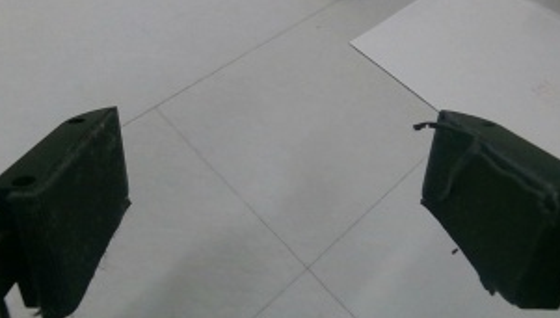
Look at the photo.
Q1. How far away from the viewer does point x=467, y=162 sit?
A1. 79 mm

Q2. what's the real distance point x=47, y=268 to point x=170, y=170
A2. 89 mm

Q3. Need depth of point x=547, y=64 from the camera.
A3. 214 mm

